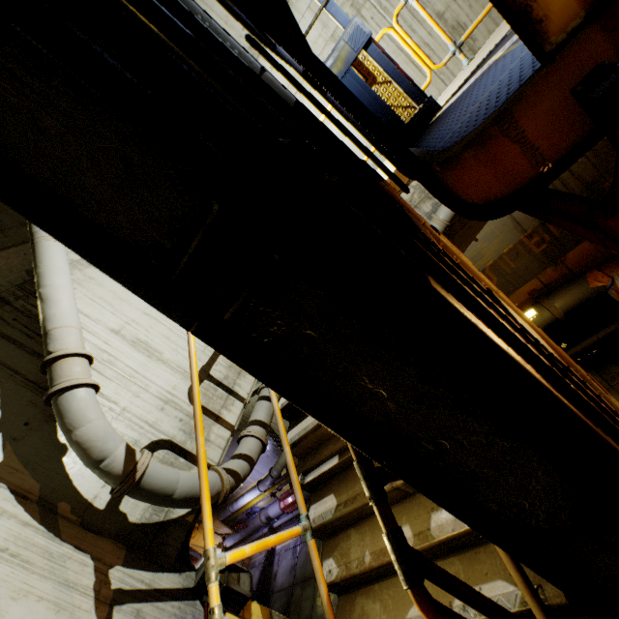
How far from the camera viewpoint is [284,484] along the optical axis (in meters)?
15.9

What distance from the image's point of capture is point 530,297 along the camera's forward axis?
33.9 feet

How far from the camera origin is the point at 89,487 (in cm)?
471

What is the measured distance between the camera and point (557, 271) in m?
9.83

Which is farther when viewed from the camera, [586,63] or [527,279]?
[527,279]

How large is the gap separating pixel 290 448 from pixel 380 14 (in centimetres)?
990

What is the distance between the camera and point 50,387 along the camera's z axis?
434 cm

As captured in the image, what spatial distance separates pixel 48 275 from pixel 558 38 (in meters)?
6.70

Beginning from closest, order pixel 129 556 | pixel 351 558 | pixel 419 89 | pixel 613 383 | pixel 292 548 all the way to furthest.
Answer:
pixel 351 558 < pixel 419 89 < pixel 129 556 < pixel 613 383 < pixel 292 548

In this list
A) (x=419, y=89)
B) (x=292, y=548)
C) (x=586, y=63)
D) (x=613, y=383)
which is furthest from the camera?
(x=292, y=548)

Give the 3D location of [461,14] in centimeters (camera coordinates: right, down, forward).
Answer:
(364, -704, 739)

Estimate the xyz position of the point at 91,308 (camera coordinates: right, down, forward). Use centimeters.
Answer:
(-474, -3, 673)

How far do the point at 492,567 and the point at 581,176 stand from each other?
10.5 meters

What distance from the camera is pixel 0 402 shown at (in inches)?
185

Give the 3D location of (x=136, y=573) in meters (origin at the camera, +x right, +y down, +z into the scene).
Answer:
(-2.39, 3.65, 4.29)

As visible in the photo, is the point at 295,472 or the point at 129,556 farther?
the point at 129,556

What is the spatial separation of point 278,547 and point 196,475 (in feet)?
45.3

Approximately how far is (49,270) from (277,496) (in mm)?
17162

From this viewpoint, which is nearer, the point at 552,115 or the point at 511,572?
the point at 552,115

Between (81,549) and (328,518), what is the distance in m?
3.52

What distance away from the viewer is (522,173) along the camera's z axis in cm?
97

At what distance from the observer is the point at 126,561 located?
4332 millimetres

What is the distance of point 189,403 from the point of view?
22.0 feet
